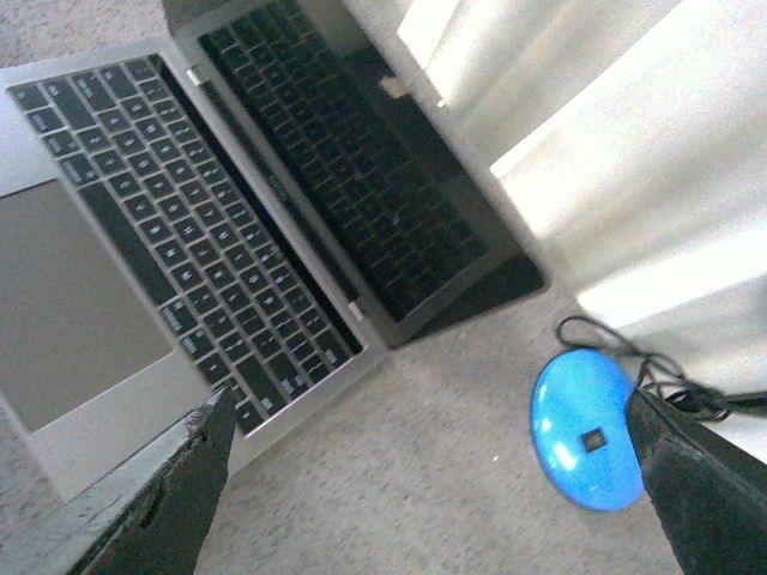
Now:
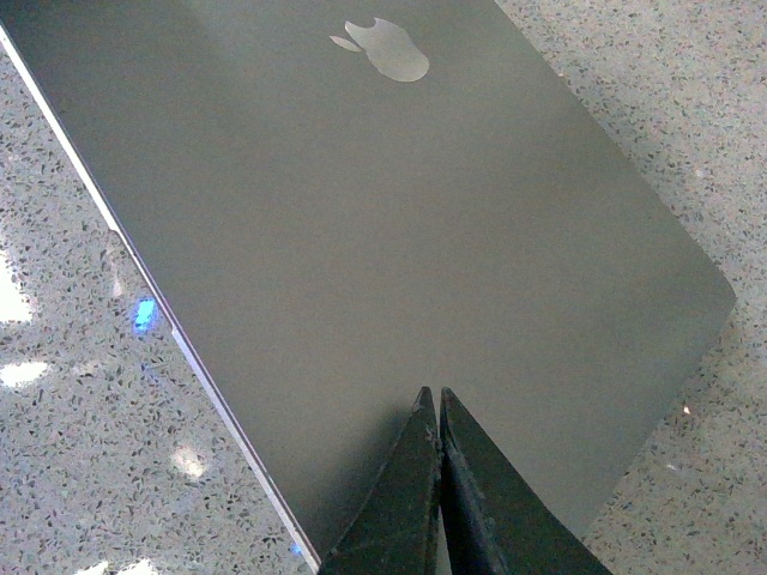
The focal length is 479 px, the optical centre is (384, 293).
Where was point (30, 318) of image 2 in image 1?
out of view
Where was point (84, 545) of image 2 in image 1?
out of view
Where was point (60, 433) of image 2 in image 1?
out of view
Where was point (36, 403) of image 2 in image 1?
out of view
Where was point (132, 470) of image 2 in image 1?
out of view
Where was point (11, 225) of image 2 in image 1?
out of view
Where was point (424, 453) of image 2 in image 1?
on the gripper
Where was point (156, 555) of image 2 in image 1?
out of view
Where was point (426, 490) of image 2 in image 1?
on the gripper
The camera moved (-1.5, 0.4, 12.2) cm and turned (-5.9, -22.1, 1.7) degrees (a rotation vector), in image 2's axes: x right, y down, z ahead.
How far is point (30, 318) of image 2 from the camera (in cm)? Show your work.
In image 1: out of view, so can't triangulate
Depth by eye ~ 20.3 cm
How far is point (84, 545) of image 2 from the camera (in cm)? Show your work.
In image 1: out of view, so can't triangulate
Depth by eye ~ 18.5 cm
